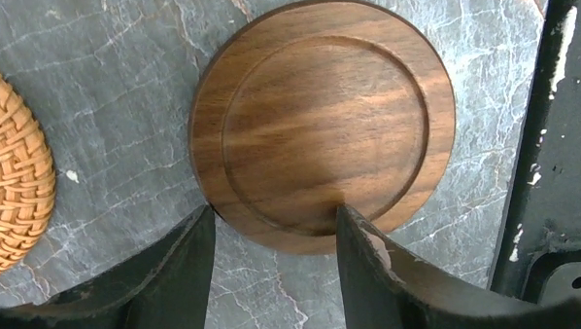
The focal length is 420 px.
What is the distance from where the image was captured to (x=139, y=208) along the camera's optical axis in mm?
150

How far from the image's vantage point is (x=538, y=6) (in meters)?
0.14

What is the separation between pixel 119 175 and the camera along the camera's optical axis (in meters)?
0.14

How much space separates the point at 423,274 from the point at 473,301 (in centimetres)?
1.7

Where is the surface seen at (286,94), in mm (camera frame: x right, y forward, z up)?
(-1, 133, 22)

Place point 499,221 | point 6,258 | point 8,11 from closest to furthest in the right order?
point 8,11 → point 6,258 → point 499,221

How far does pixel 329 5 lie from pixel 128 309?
3.86 inches

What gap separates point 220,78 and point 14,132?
6.7 centimetres

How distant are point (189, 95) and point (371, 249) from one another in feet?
0.25

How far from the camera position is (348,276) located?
0.399 feet

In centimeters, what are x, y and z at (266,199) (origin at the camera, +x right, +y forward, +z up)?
(-0.8, 14.7, -1.2)

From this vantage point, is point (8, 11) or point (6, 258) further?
point (6, 258)

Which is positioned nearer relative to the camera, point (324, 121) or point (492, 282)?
point (324, 121)

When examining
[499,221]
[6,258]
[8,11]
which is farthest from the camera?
[499,221]

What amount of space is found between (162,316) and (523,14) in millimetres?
139

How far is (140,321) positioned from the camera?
0.218ft

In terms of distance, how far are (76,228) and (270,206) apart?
0.07m

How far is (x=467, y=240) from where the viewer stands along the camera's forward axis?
17.2cm

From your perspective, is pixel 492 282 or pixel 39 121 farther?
pixel 492 282

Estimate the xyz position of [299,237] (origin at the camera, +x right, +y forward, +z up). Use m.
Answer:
(0.003, 0.153, -0.026)

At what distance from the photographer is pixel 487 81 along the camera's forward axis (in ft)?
0.48

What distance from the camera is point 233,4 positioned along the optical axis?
126 millimetres

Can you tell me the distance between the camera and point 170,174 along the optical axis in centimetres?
14.6
